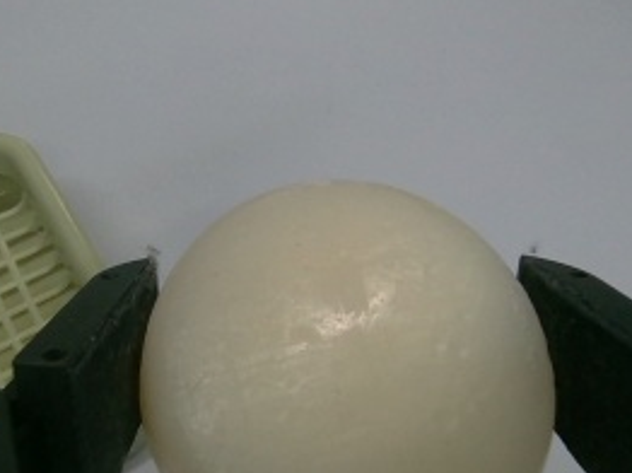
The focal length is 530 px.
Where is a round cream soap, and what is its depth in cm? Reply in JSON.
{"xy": [348, 399], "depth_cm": 6.9}
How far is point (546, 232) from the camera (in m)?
0.22
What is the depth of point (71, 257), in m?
0.17
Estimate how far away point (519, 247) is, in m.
0.22
